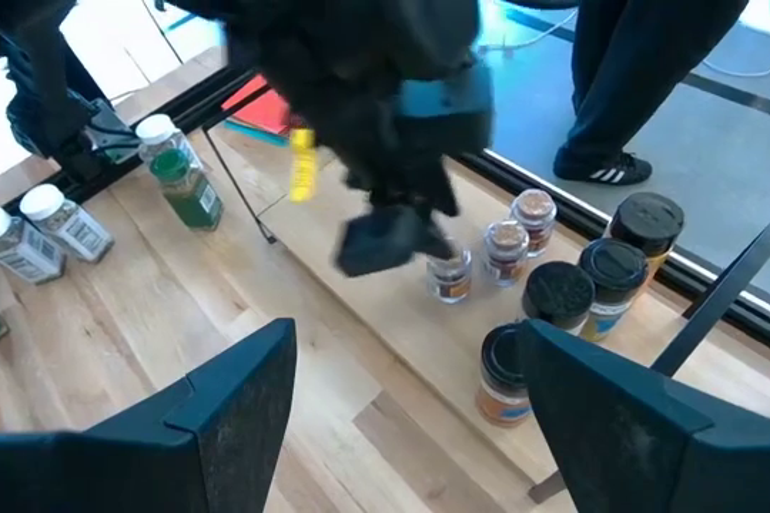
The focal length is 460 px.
**Question:** width of the white-lidded spice jar @ (59, 215) (cm)?
**Answer:** 4.9

**Question:** How wide should I open the fingers to get around the black lid @ (612, 261) (cm)?
**Answer:** 4.0

**Question:** Length of the straight line joining the orange spice jar @ (502, 398) and the black lid @ (612, 261) (cm)?
**Answer:** 12.3

